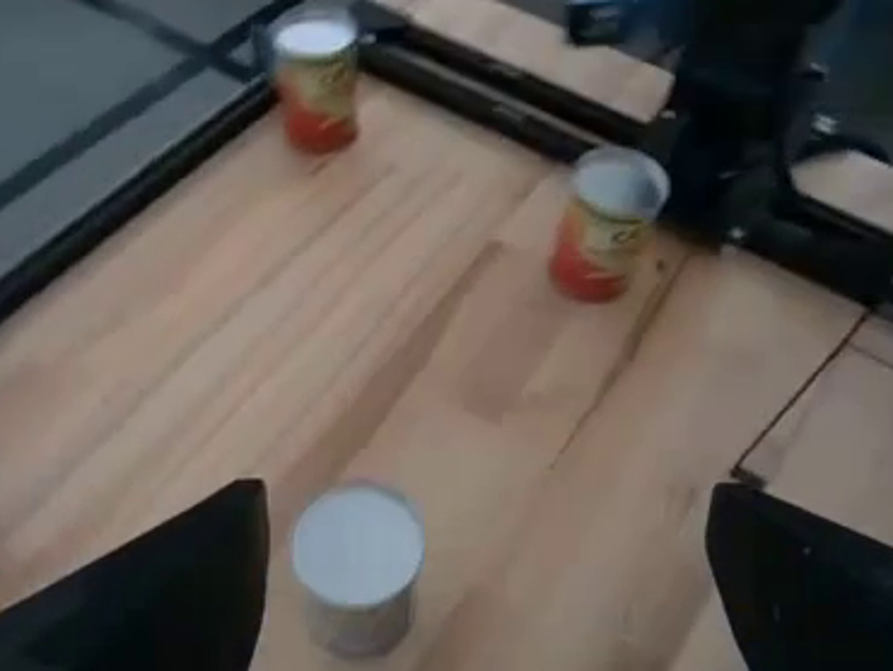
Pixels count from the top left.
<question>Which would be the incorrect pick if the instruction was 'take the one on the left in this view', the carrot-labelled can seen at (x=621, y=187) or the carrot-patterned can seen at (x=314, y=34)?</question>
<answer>the carrot-labelled can</answer>
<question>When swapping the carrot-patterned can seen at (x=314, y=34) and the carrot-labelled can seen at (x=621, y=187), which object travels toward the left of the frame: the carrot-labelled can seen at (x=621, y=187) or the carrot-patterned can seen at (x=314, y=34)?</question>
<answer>the carrot-labelled can</answer>
